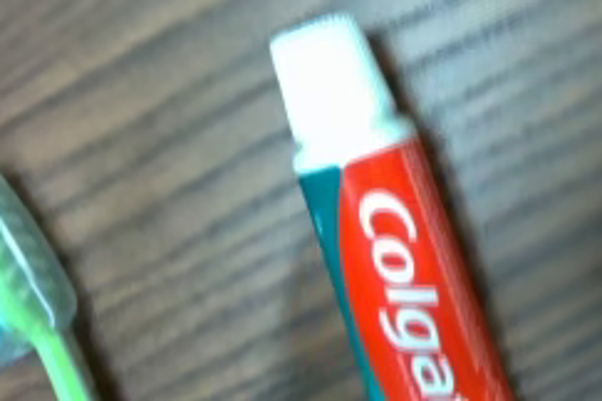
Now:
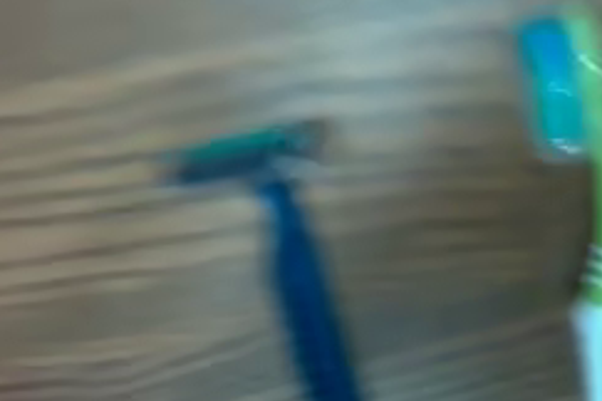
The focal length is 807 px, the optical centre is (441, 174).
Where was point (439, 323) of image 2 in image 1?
out of view
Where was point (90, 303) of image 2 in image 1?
out of view
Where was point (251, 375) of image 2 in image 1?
out of view
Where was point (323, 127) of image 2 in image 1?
out of view
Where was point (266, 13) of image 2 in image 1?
out of view
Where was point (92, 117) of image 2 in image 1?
out of view
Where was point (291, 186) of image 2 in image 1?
out of view
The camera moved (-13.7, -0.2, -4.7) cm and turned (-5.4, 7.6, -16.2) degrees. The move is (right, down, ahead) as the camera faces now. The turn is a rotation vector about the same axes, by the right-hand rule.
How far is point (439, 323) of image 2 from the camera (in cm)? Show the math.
In image 1: out of view, so can't triangulate
Estimated depth ≈ 20.4 cm
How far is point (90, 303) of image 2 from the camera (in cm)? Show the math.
In image 1: out of view, so can't triangulate
Estimated depth ≈ 20.6 cm
